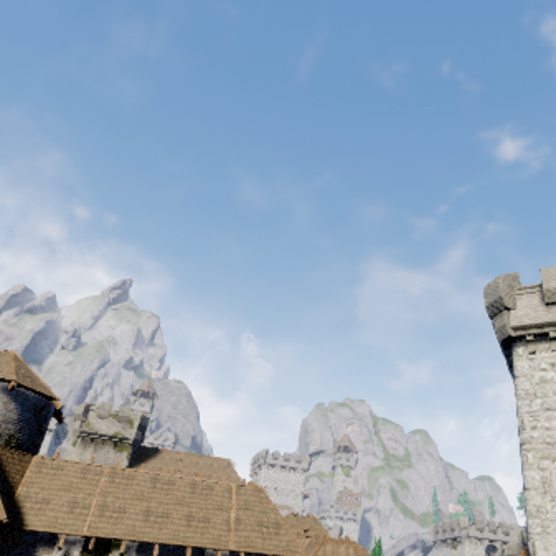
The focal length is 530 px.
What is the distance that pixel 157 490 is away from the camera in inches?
981

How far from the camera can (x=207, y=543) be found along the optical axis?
23.0m

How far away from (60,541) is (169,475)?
542cm

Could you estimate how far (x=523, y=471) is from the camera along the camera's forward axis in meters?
20.0

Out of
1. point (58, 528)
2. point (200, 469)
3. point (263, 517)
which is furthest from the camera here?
point (200, 469)

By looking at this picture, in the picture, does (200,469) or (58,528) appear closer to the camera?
(58,528)

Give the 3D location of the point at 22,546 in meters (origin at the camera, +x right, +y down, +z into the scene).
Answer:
(-9.88, 10.80, 21.92)

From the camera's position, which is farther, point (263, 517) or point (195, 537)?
point (263, 517)

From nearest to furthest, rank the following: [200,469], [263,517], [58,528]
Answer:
[58,528], [263,517], [200,469]

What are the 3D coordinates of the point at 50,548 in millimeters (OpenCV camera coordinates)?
(-8926, 11030, 22073)

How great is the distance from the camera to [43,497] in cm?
2327

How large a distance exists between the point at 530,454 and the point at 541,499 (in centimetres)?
182

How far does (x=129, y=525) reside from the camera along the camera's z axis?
23.0 meters

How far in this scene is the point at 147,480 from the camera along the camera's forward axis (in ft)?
83.1

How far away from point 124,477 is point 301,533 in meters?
31.3

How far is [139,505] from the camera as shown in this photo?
78.6 ft

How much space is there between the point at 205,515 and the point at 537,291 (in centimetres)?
1863

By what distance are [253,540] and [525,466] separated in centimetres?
1263

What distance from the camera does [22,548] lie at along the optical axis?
21897 millimetres

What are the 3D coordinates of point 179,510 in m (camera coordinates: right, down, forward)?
(-4.33, 10.74, 24.21)

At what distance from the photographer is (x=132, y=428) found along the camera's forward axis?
6524 cm

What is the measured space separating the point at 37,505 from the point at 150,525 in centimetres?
455
